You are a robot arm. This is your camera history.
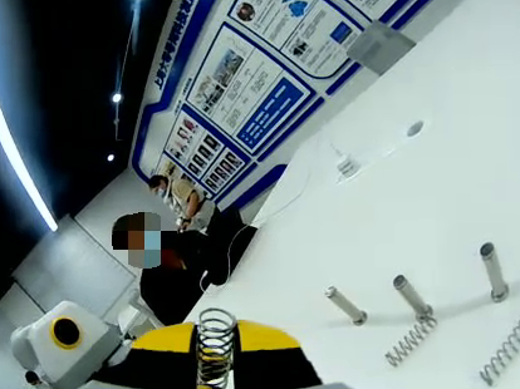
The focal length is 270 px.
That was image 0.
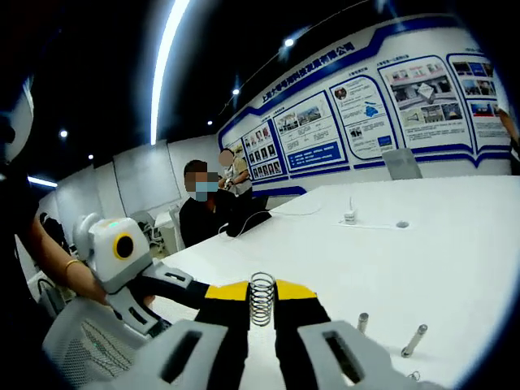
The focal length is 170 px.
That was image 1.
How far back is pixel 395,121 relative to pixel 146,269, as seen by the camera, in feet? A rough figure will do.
roughly 4 feet

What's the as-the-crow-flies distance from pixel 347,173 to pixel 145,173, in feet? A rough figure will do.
roughly 15 feet

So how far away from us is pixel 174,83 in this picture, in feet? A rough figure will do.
roughly 7 feet

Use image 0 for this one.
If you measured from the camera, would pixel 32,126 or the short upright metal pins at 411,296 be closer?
the short upright metal pins at 411,296

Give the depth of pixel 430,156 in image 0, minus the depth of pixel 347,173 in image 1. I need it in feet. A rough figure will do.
-6 feet

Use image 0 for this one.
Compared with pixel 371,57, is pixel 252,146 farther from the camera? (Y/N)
Y

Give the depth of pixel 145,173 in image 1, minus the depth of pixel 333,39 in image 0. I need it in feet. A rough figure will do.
6 feet

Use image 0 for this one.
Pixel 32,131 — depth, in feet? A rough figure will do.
roughly 7 feet

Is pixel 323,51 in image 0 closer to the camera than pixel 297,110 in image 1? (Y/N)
Y

